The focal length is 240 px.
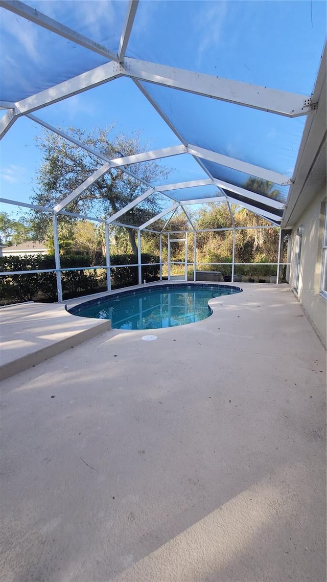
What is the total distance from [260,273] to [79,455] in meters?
11.8

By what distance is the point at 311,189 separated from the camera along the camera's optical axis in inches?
171

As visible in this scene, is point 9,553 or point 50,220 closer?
point 9,553

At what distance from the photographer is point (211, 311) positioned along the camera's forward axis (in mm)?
5926

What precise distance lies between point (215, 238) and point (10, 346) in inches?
493

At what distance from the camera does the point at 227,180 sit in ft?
22.1

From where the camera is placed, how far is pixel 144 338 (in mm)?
3701

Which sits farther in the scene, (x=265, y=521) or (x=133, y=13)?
(x=133, y=13)

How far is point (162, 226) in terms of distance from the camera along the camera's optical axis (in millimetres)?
12008

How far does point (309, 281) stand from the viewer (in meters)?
4.97

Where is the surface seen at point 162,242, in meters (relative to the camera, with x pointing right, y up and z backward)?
(-0.07, 2.63, -13.06)

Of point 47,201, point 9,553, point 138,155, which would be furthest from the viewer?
point 47,201

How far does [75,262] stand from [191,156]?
4.94 m

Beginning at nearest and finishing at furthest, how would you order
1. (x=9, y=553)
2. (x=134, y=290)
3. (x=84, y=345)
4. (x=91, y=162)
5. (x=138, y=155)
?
1. (x=9, y=553)
2. (x=84, y=345)
3. (x=138, y=155)
4. (x=91, y=162)
5. (x=134, y=290)

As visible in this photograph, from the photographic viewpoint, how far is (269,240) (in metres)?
12.6

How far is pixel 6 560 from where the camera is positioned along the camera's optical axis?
100cm

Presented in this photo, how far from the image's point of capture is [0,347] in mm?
3021

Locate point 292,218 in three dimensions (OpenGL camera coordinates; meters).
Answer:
(4.07, 2.31, -7.66)

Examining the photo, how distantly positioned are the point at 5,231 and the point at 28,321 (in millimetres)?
3300

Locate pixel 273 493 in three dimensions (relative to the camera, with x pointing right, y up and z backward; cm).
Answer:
(57, -105, -126)

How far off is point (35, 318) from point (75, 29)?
4.02m

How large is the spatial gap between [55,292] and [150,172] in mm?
4461

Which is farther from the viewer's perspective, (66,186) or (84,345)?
(66,186)
